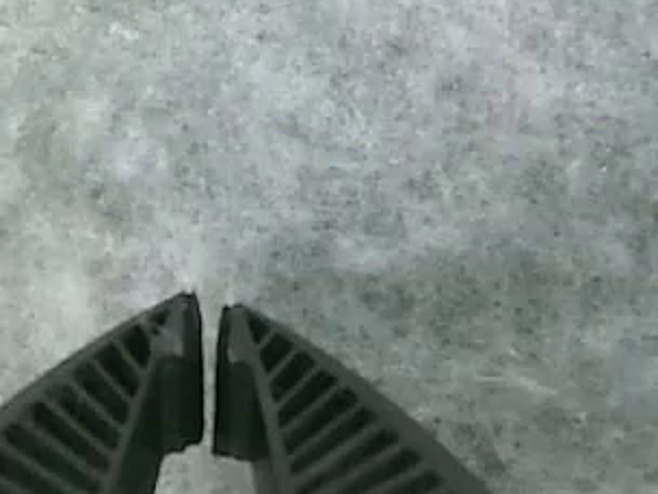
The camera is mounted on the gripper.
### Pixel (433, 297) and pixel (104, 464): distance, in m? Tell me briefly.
In the real scene, pixel (433, 297) and pixel (104, 464) are separated by 0.062 m, point to point.

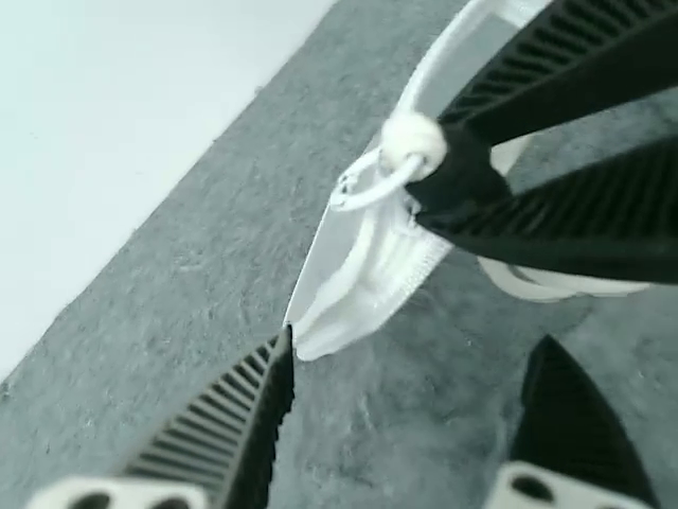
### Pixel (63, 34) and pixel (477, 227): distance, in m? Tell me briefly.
In the real scene, pixel (63, 34) and pixel (477, 227) are separated by 0.407 m, point to point.

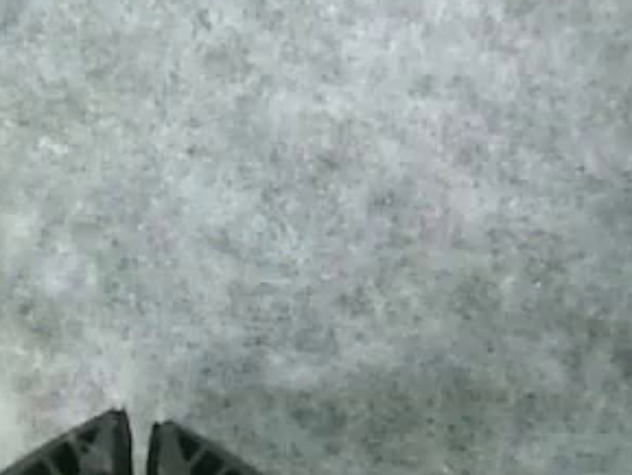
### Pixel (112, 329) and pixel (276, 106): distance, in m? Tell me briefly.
In the real scene, pixel (112, 329) and pixel (276, 106) are separated by 0.042 m, point to point.

